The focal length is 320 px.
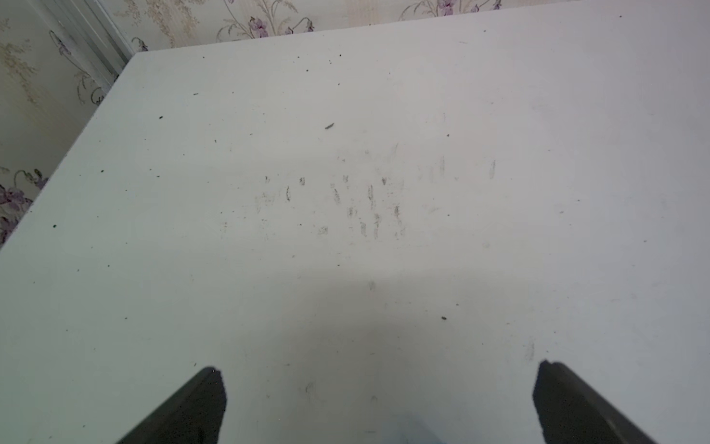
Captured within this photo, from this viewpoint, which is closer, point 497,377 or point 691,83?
point 497,377

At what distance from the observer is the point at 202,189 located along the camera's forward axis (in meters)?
0.27

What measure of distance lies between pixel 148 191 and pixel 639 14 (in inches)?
19.79

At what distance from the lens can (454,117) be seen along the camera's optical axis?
26.7 centimetres

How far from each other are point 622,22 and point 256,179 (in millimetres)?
393

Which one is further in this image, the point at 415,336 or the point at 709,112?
the point at 709,112

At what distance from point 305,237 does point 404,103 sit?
148mm

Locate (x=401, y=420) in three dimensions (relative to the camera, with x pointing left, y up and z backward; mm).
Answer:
(-24, -90, -164)

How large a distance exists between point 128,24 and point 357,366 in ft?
1.49

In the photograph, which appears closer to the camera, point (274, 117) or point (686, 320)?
point (686, 320)

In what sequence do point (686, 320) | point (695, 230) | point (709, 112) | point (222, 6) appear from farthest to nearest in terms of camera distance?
point (222, 6) → point (709, 112) → point (695, 230) → point (686, 320)

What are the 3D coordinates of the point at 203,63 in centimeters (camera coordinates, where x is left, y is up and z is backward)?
(16.8, 16.8, -37.1)

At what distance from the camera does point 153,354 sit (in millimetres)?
205

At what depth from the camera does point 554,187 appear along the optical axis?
0.22 m

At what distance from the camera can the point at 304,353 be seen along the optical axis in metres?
0.19

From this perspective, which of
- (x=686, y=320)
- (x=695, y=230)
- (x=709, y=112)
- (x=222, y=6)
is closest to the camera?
(x=686, y=320)

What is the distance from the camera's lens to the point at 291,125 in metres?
0.29

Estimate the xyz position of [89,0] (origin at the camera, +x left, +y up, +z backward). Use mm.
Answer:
(293, 232, -373)

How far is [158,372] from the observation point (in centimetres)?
19.9

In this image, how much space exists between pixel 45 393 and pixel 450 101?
0.33 metres

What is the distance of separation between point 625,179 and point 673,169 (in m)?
0.04

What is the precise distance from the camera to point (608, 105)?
0.25 m

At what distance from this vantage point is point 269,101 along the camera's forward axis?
31.7 centimetres
